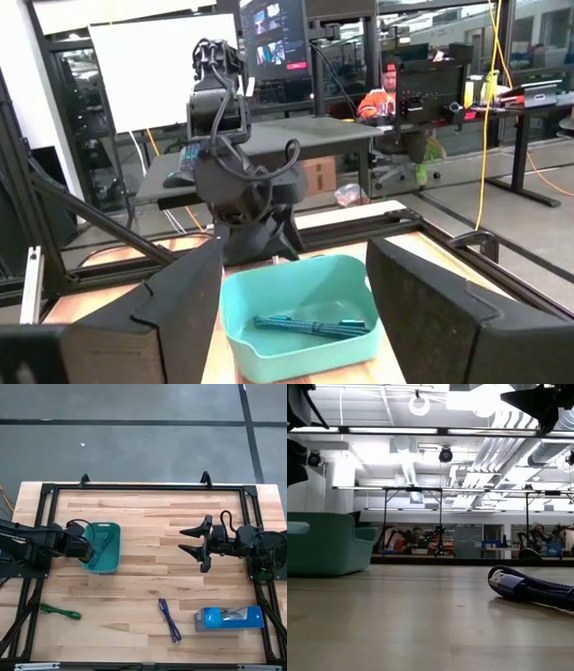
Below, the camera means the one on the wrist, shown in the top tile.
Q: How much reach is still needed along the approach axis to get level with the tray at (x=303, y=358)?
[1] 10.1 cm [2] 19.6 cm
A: [2] 19.6 cm
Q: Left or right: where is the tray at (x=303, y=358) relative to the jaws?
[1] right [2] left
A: [1] right
